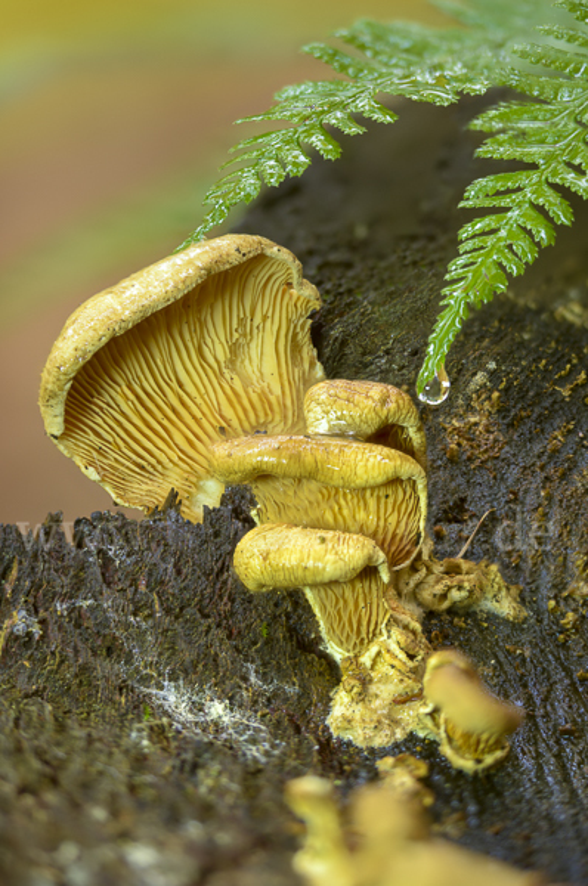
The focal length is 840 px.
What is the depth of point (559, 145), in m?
0.135
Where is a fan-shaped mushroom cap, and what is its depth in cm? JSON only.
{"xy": [182, 368], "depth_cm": 14.3}
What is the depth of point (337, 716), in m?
0.122
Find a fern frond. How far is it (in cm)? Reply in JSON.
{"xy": [356, 95], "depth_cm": 14.4}
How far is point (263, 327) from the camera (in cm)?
15.0
